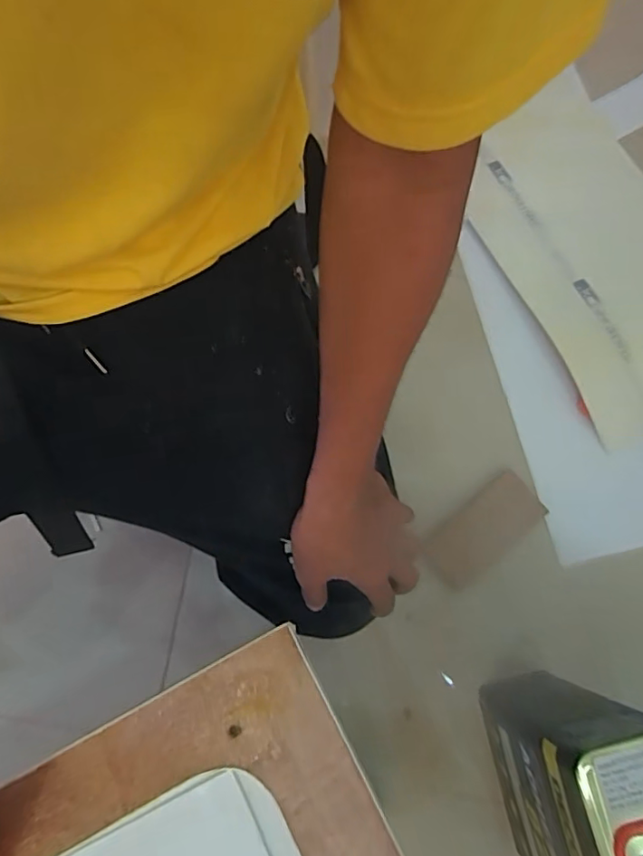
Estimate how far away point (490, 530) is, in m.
0.615
